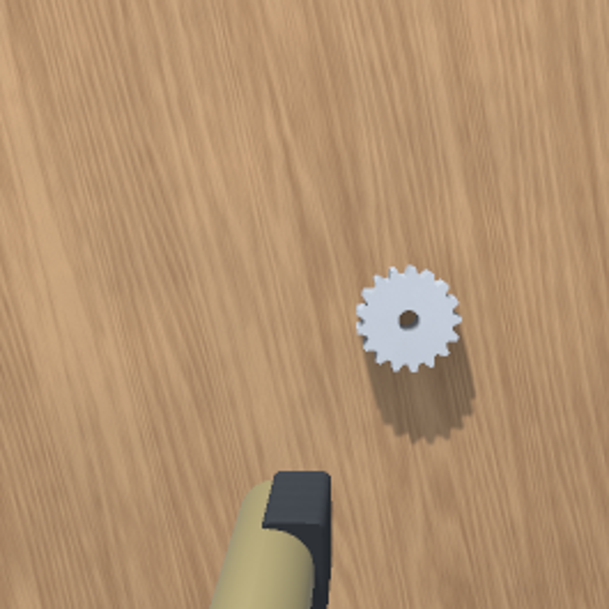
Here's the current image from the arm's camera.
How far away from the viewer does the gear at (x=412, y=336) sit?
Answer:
36.9 cm
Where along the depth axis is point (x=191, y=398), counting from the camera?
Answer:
40.0 cm
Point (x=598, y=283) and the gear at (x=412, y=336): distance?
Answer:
9.8 cm
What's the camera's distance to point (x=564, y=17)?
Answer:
37.0 cm
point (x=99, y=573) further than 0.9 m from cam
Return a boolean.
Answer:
false
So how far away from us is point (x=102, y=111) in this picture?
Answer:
38.7 cm
